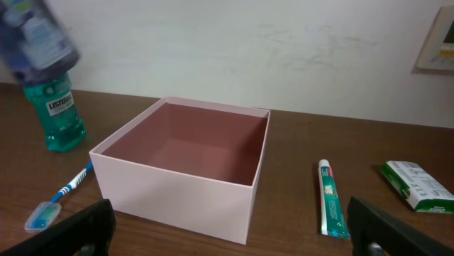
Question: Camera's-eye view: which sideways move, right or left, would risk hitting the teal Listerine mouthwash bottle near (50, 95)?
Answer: left

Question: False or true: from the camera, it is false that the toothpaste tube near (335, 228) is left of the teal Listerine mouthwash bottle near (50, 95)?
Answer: true

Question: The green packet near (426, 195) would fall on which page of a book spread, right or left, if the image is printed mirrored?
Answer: left

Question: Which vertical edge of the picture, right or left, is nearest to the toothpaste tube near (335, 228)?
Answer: right

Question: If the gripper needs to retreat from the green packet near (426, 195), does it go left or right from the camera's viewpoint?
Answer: left

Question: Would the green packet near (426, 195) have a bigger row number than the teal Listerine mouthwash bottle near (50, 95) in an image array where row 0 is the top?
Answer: yes

